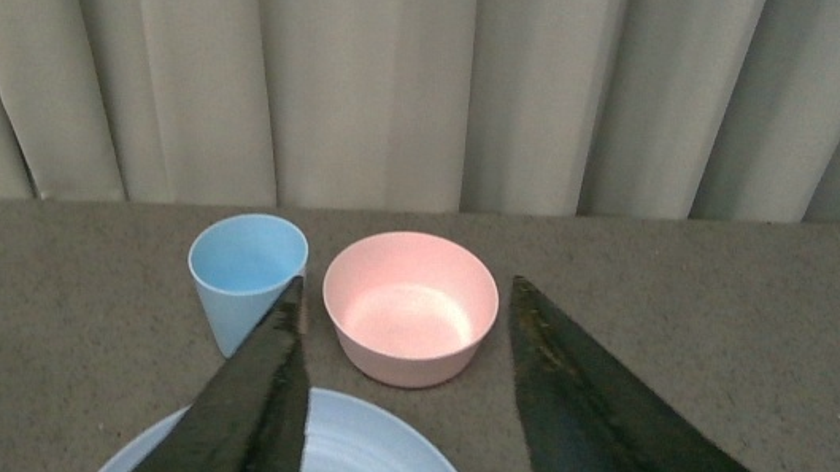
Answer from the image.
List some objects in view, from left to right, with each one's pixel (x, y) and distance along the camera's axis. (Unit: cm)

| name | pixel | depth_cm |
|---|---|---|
| light blue cup | [240, 264] | 43.8 |
| pink bowl | [408, 310] | 46.3 |

